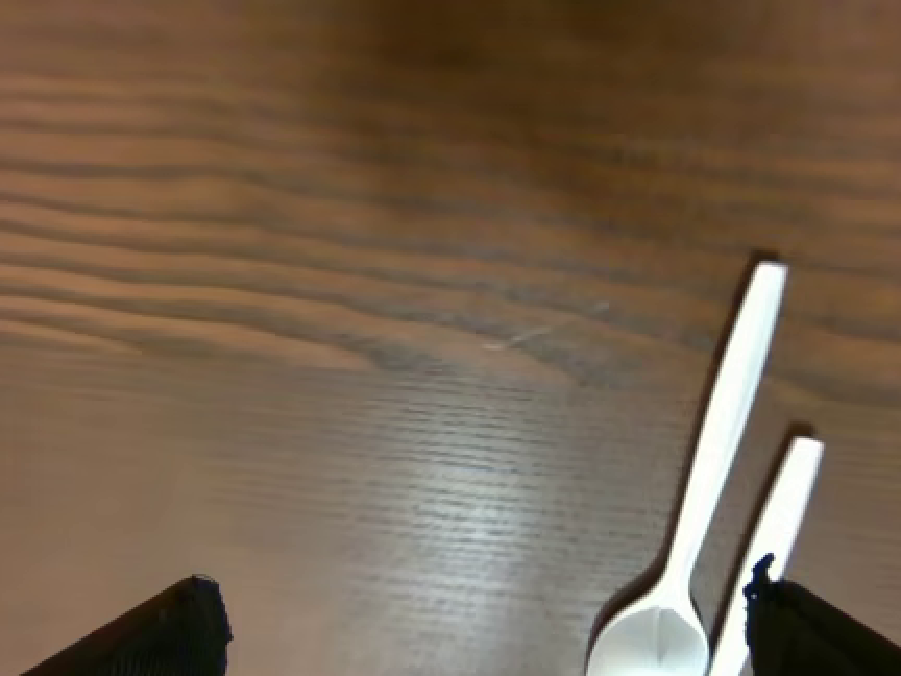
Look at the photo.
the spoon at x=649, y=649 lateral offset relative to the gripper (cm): 5.6 right
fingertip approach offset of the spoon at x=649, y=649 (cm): 8.7
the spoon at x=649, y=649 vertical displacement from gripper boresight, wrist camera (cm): 10.3 down
